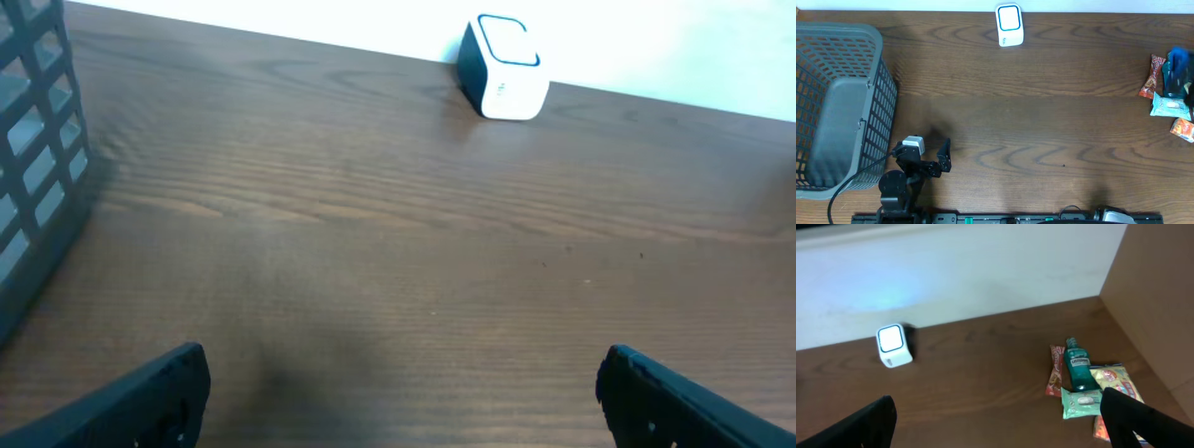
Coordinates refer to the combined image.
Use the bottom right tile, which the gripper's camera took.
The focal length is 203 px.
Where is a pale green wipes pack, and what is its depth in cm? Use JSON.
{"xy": [1080, 402], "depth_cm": 54.5}
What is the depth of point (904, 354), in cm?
64.8
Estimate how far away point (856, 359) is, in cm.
72.6
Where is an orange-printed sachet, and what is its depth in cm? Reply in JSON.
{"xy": [1113, 379], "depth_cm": 54.6}
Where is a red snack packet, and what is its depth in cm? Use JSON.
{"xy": [1054, 370], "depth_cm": 61.4}
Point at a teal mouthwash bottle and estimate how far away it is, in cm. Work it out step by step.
Position in the image: (1077, 365)
Opposite edges: (1070, 338), (1086, 390)
Apparent span = sqrt((1086 - 1070)^2 + (390 - 338)^2) = 54 px
Real span ≈ 17.6 cm
Distance = focal length * real span / apparent span = 203 * 17.6 / 54 = 66.2 cm
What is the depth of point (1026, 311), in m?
0.800
